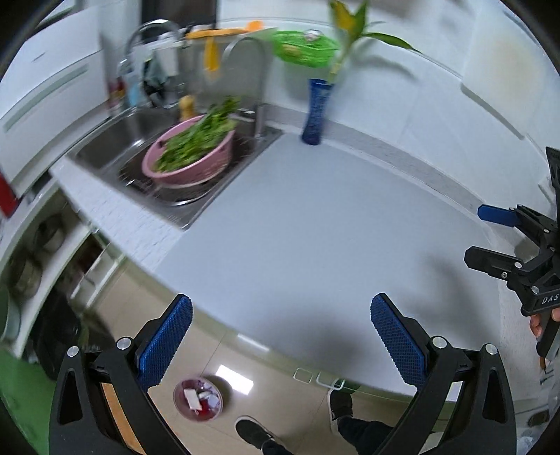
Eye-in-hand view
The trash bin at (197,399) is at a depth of 67.2 cm.
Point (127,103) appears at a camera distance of 66.1 cm.
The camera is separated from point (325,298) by 28.5 cm.
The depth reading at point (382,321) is 9.0 cm.
